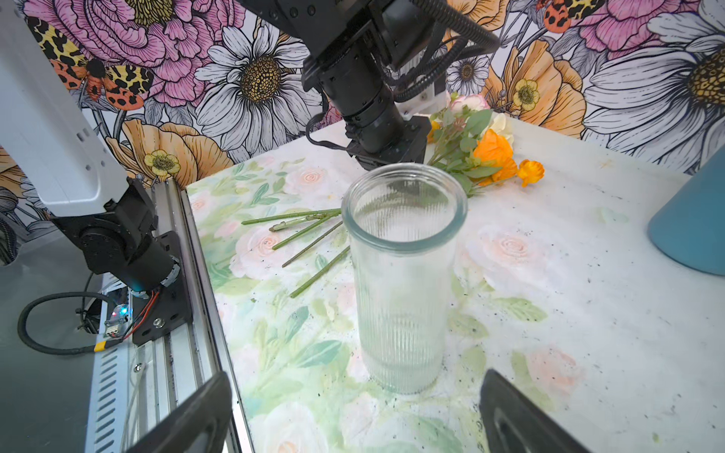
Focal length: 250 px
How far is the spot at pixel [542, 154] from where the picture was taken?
48.2 cm.

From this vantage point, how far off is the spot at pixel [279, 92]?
63.4 cm.

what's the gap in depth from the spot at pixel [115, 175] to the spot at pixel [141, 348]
5.3 cm.

